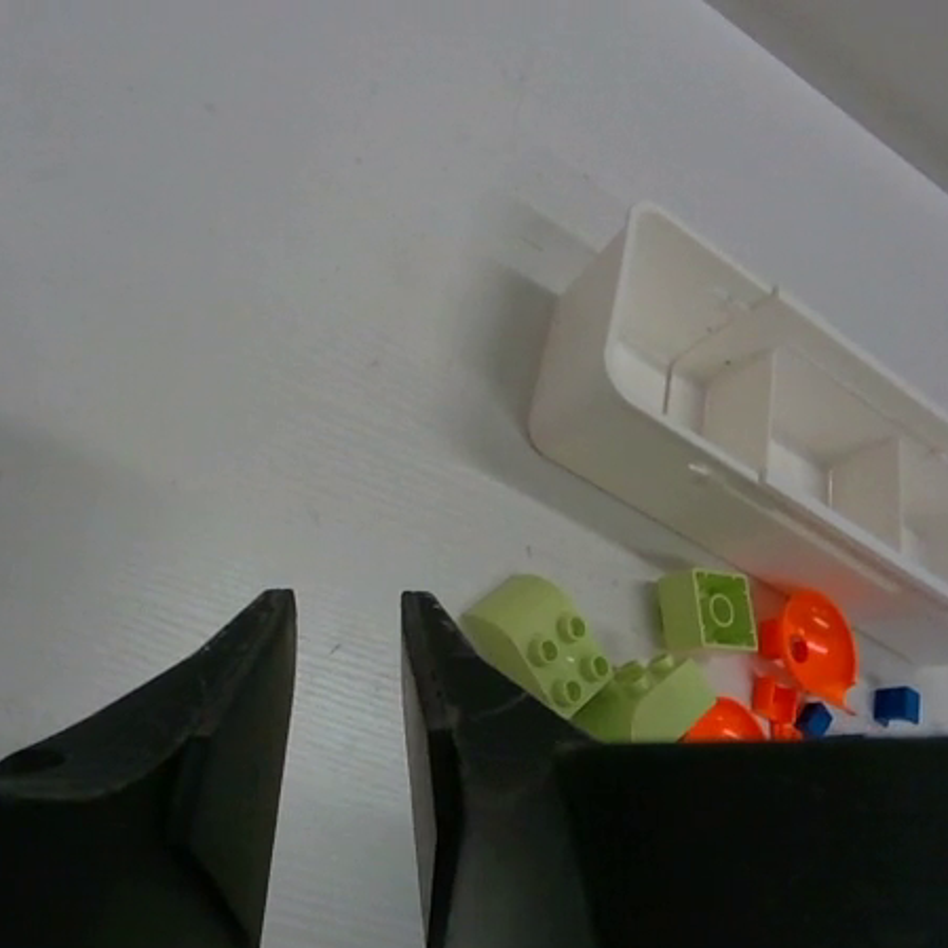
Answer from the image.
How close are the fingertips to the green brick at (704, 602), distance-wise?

Close to 22.2 centimetres.

